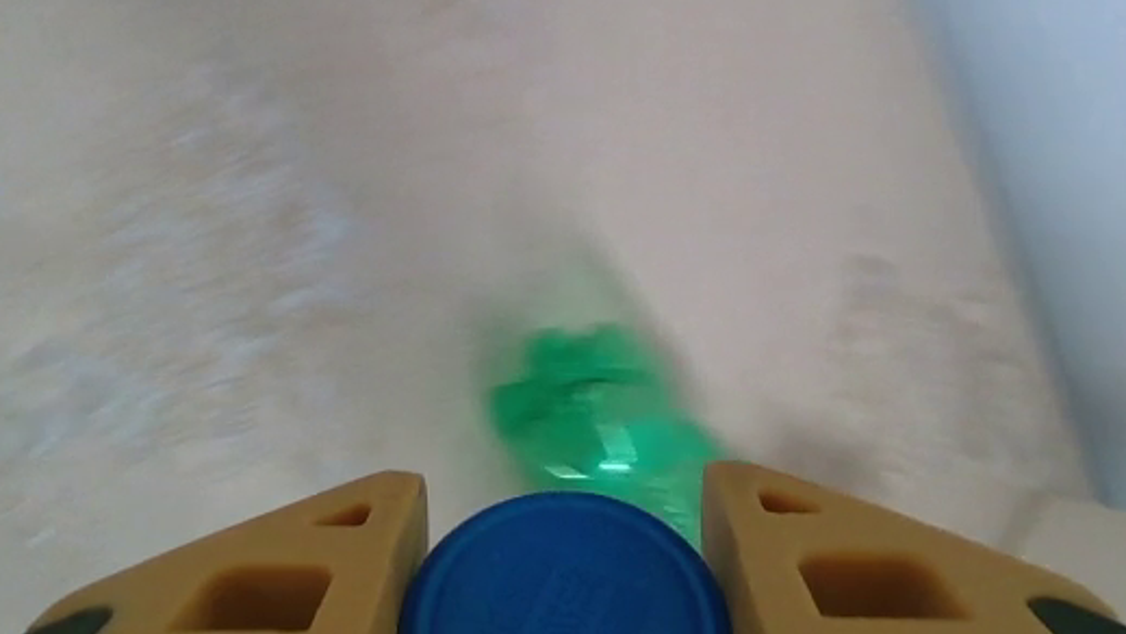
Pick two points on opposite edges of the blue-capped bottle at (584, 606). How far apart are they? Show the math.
True size: about 2.9 cm
Edges: (404, 606), (723, 606)
Size in pixels = 723 - 404 = 319 px
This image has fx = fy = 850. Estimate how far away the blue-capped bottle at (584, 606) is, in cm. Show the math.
Distance from the camera = focal length * true size / size in pixels = 850 * 2.9 / 319 = 7.7 cm
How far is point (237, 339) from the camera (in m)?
0.246
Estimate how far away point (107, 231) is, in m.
0.223
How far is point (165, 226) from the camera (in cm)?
23.2
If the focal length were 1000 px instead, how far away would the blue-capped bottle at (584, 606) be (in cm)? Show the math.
Distance from the camera = focal length * true size / size in pixels = 1000 * 2.9 / 319 = 9.1 cm
